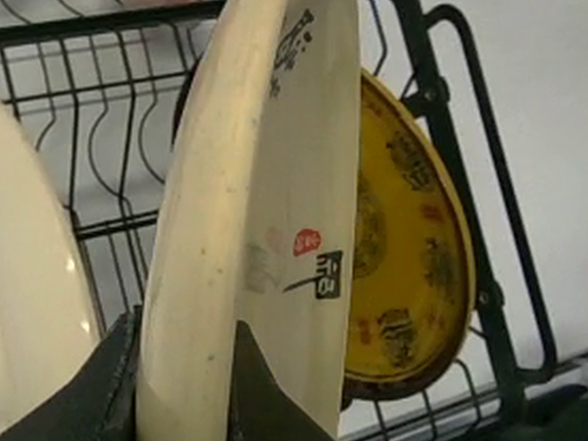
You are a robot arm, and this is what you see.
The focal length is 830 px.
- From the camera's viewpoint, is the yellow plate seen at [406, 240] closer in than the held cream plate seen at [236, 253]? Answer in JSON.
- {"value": false}
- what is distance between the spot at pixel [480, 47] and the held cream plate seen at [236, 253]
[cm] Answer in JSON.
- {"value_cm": 64.5}
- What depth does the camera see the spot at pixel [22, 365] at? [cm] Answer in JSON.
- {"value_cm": 22.1}
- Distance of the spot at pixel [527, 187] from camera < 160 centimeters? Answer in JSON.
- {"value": true}
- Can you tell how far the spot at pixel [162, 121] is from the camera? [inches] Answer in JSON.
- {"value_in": 22.5}
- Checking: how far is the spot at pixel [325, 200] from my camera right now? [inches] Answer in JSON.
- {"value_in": 8.4}
